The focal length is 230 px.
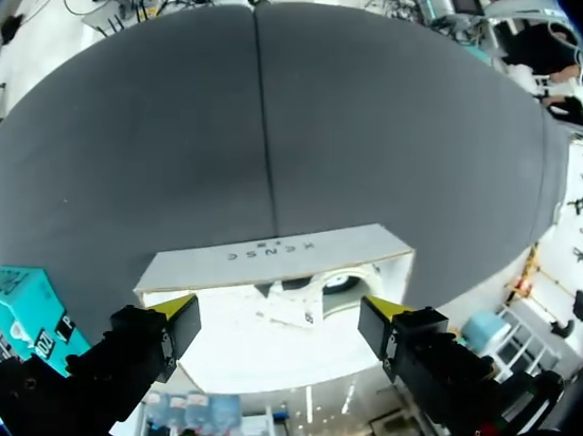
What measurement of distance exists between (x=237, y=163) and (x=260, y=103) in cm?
8.9

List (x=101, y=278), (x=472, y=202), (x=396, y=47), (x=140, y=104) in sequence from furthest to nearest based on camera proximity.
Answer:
1. (x=472, y=202)
2. (x=101, y=278)
3. (x=396, y=47)
4. (x=140, y=104)

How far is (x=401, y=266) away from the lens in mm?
292

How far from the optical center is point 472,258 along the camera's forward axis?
476 millimetres

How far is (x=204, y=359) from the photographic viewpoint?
0.935 feet

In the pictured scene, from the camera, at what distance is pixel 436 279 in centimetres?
46.0

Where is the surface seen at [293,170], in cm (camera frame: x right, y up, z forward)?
(0.2, 6.6, 31.0)

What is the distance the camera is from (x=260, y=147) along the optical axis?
291 mm

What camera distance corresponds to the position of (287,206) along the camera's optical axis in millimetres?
327

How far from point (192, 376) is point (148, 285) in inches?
8.37

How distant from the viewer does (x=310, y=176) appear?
31.7 cm

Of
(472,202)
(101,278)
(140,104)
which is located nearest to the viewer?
(140,104)

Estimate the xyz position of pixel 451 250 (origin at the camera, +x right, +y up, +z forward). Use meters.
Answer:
(0.385, -0.078, 0.437)

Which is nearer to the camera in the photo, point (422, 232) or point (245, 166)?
point (245, 166)

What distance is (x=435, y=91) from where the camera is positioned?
11.89 inches

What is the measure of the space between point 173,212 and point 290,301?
0.685ft

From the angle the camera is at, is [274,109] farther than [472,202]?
No

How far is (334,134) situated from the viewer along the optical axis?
30.2cm

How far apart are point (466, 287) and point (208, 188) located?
0.756 metres

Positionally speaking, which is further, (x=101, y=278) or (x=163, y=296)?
(x=101, y=278)

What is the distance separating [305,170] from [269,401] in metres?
2.592

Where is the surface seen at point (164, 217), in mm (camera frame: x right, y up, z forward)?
(-189, 1, 297)
